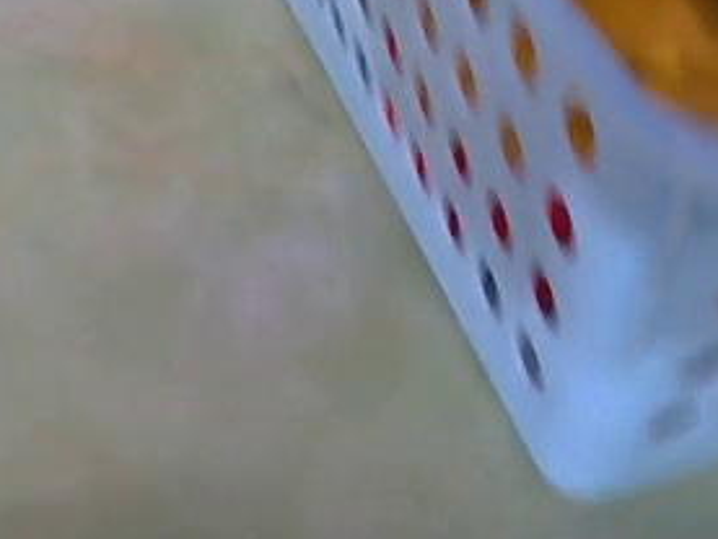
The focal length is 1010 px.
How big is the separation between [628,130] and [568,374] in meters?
0.050

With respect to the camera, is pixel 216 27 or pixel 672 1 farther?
pixel 216 27

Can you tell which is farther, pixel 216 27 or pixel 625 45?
pixel 216 27

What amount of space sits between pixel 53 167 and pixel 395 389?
3.47 inches

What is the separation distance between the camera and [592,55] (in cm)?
10.7

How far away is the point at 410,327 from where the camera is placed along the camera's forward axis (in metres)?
0.185

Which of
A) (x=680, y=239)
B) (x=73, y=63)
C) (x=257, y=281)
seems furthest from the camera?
(x=73, y=63)

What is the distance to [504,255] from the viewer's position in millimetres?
151

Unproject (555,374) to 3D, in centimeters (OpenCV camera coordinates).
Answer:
(2.8, 1.5, 14.5)

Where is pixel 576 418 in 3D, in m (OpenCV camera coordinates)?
(0.032, 0.022, 0.149)

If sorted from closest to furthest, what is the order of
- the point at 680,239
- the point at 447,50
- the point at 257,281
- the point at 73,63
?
the point at 680,239
the point at 447,50
the point at 257,281
the point at 73,63

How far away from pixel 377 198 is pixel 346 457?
6.0 cm

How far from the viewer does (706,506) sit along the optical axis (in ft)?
0.534

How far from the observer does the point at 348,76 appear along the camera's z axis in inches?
8.38

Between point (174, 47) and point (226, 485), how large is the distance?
116 mm

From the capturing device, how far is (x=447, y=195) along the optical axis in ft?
0.562

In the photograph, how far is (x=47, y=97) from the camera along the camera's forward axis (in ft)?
0.734

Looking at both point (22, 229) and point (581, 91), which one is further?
point (22, 229)

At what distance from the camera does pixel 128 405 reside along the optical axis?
0.172 meters

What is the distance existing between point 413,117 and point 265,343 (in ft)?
0.156

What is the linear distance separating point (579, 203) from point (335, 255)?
8.1 cm

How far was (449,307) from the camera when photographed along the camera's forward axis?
0.617 feet

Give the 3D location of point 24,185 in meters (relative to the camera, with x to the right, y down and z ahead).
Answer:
(-0.068, -0.017, 0.205)
